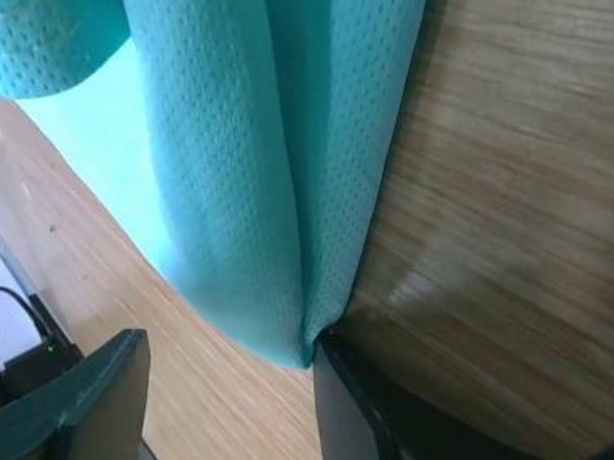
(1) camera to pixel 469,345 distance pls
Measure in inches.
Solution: 4.3 in.
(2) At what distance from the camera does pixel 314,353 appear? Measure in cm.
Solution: 14.2 cm.
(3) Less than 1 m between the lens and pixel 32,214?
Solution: Yes.
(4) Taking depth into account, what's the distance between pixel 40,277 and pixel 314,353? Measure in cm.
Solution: 52.3 cm.
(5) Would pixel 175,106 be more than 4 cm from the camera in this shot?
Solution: Yes.
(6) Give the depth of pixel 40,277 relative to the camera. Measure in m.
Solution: 0.593 m.
